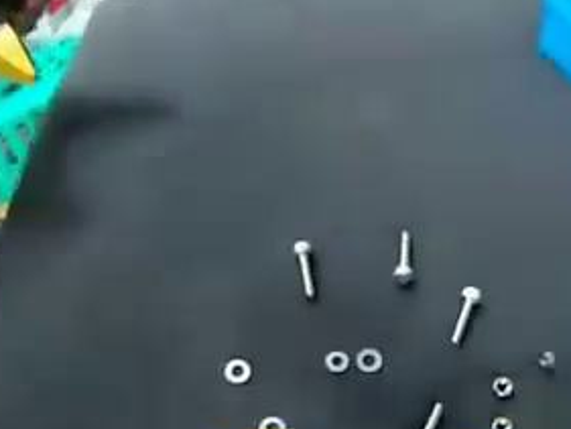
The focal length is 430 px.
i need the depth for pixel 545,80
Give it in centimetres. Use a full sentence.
The camera is separated from pixel 545,80 by 26.0 centimetres.
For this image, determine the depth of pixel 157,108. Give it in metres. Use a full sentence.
Pixel 157,108 lies at roughly 0.277 metres from the camera.
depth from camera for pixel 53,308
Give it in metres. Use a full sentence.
Pixel 53,308 is at a depth of 0.192 metres.
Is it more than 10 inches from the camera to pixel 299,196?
No
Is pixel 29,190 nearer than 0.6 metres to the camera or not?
Yes
